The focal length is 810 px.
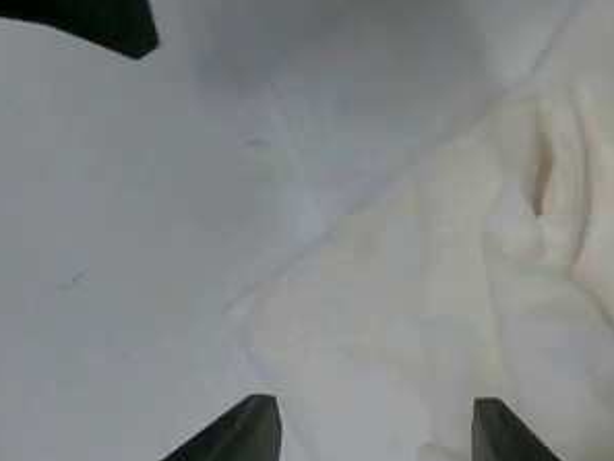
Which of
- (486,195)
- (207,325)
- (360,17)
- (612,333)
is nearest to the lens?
(612,333)

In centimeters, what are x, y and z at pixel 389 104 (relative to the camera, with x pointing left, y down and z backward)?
(-2.9, -4.3, -28.1)

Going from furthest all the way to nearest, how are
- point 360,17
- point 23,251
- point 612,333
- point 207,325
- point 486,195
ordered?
point 23,251
point 207,325
point 360,17
point 486,195
point 612,333

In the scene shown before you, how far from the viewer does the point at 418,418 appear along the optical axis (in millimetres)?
266

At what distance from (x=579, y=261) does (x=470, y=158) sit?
0.050m

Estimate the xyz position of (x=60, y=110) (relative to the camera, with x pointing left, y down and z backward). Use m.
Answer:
(0.101, -0.049, -0.356)

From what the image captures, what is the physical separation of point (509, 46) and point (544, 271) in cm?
7.3

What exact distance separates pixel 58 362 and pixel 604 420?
0.231m

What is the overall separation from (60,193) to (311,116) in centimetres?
12.2

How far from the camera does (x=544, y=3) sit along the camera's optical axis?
0.254 metres

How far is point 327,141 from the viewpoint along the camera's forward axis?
293 mm

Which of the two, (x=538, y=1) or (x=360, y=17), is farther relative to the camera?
(x=360, y=17)

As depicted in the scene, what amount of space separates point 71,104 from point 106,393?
4.74 inches

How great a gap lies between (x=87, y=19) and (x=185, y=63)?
0.298 ft

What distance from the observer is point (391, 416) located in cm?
27.1

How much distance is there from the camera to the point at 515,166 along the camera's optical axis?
0.833ft

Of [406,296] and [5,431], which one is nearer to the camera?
[406,296]

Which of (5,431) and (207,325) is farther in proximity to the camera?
(5,431)

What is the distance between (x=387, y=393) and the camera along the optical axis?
0.272 m

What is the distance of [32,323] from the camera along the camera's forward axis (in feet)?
1.198

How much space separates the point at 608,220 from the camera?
237 mm

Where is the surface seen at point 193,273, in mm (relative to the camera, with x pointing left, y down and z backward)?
(43, 17, -322)

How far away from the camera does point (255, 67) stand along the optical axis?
1.013ft
